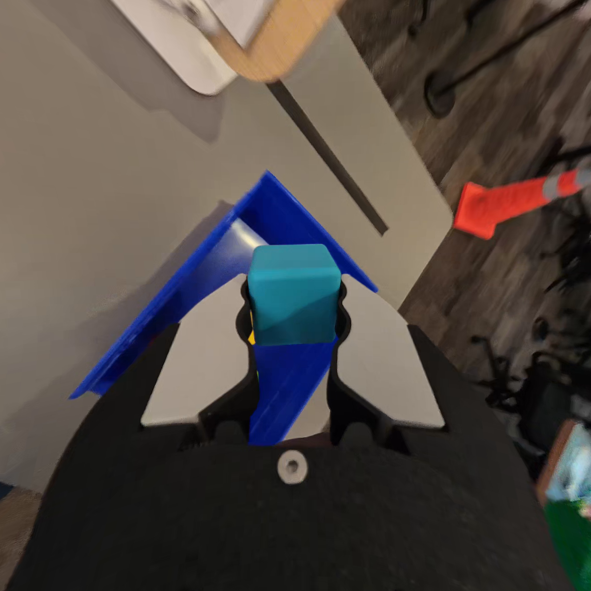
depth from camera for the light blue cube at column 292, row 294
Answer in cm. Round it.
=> 11
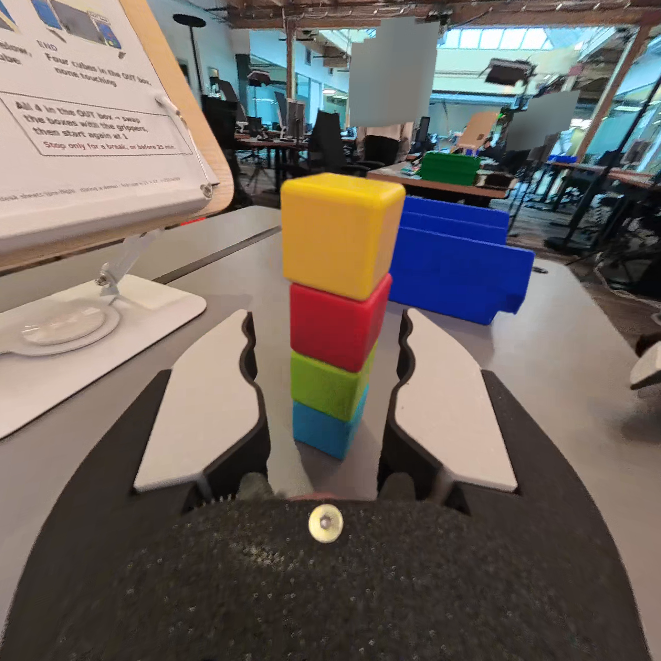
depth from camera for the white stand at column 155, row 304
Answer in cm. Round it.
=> 33
